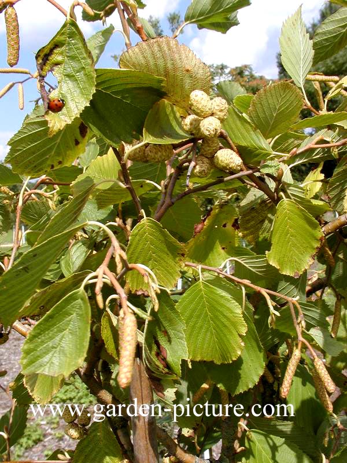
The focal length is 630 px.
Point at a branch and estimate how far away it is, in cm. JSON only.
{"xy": [128, 182], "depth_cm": 25.2}
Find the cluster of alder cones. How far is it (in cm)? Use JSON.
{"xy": [199, 130], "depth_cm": 24.3}
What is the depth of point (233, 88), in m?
0.33
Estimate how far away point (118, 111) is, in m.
0.24
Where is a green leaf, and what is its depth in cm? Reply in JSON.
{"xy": [249, 354], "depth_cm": 28.7}
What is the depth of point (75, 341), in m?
0.20
